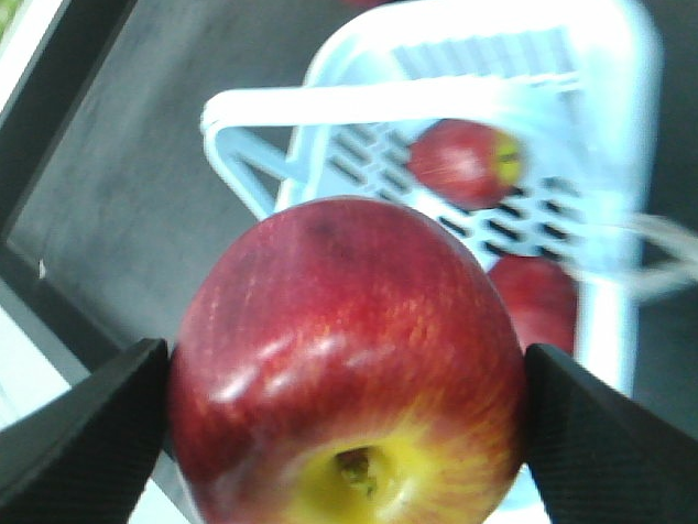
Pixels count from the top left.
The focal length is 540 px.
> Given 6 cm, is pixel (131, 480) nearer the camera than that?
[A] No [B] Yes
A
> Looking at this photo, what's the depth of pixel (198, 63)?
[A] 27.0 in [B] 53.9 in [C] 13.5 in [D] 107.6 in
A
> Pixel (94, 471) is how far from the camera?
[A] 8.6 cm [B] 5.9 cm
A
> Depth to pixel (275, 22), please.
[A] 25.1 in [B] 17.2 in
A
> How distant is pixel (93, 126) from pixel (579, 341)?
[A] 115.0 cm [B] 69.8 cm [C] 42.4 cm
B
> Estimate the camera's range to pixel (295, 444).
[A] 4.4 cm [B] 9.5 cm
B
